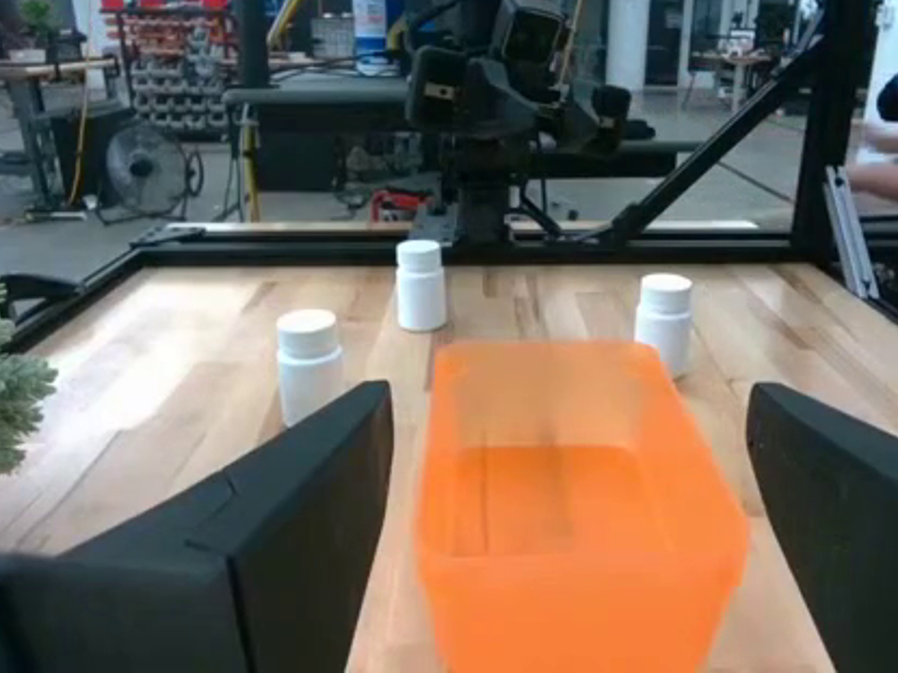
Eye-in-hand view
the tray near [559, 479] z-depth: 401mm
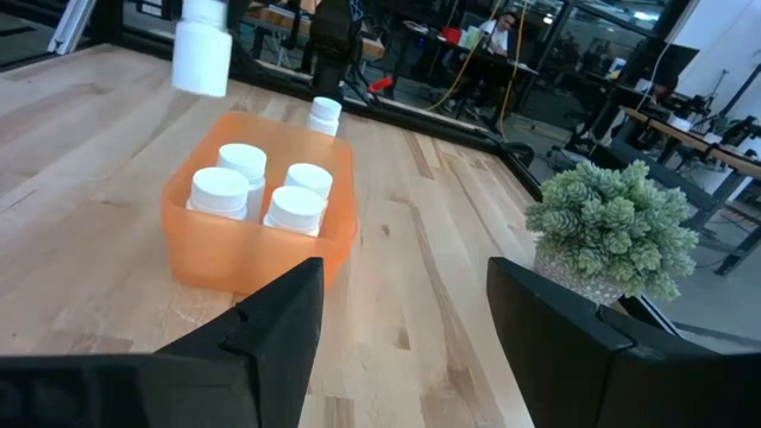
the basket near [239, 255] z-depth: 252mm
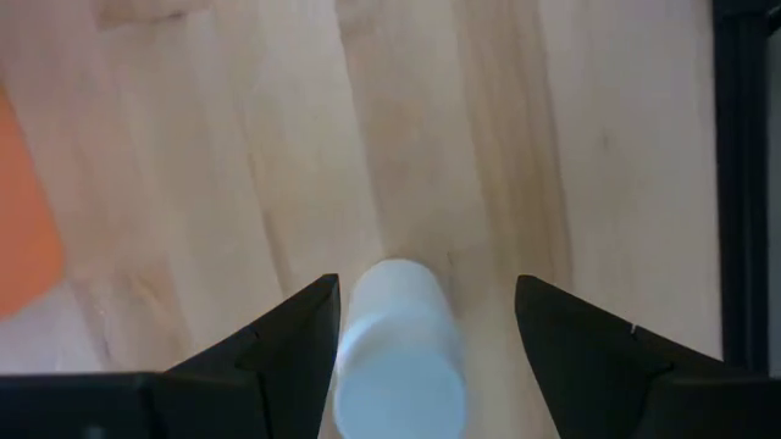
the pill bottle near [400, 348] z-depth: 121mm
